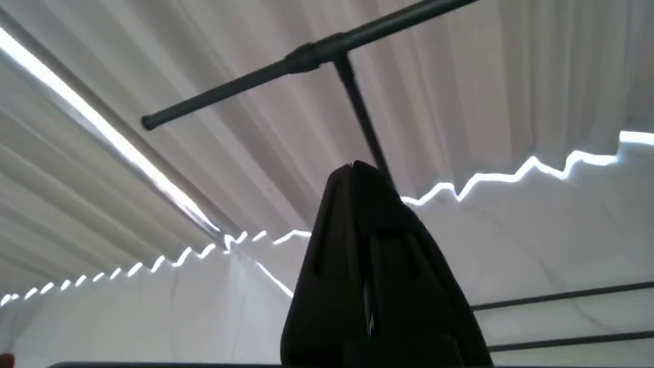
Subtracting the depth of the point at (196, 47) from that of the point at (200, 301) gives 2.2 feet.
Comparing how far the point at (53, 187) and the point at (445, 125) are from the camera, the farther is the point at (53, 187).
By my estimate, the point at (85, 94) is 3.8 feet from the camera.
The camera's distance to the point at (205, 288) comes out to 5.7 feet.
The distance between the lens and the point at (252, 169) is 4.6 feet.
